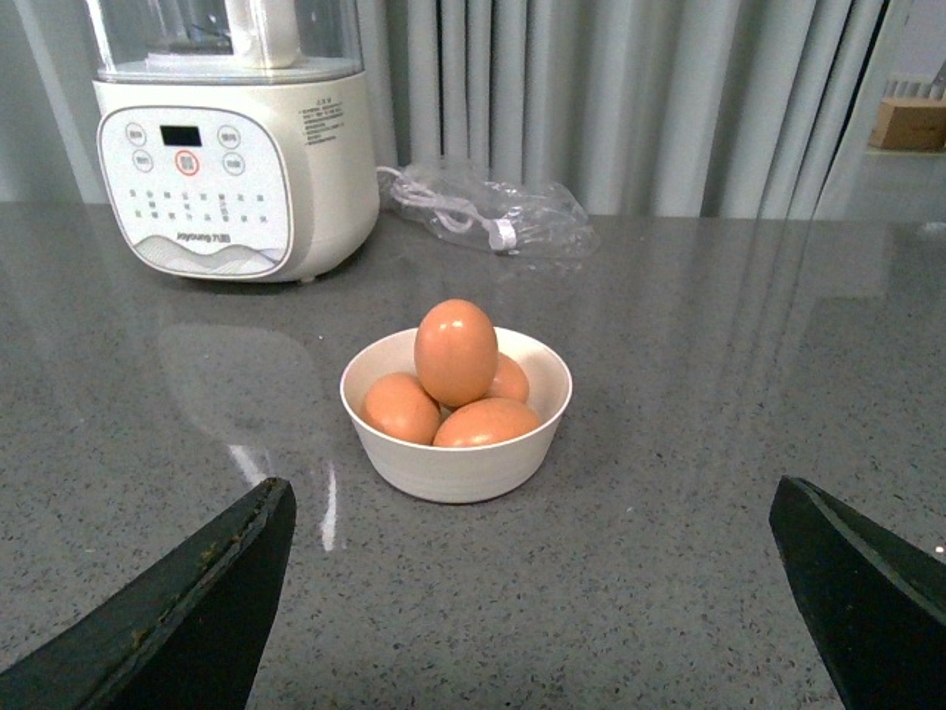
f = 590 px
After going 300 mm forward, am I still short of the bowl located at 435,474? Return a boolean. false
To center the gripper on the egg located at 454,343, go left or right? left
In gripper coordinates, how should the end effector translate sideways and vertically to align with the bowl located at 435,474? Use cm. left 2.6 cm; down 11.0 cm
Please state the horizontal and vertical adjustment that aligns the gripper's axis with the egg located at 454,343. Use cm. left 1.8 cm; down 6.6 cm
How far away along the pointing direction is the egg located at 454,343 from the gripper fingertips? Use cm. 17.6 cm
